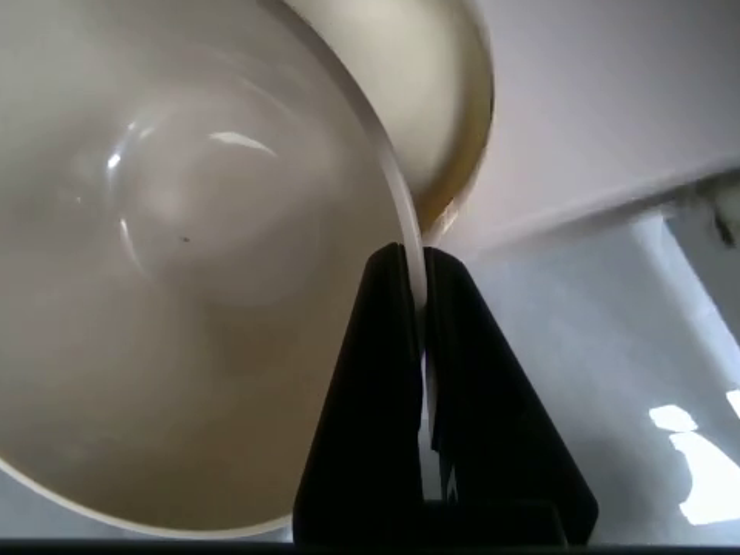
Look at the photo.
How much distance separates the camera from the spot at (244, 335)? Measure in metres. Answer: about 0.185 metres
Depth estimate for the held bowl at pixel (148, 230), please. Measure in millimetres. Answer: about 186 millimetres
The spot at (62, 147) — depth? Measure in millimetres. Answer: about 168 millimetres
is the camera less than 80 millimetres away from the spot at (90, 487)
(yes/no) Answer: no
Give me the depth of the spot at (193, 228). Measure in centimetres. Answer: about 18.5 centimetres
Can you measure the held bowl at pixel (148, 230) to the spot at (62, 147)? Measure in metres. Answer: about 0.038 metres
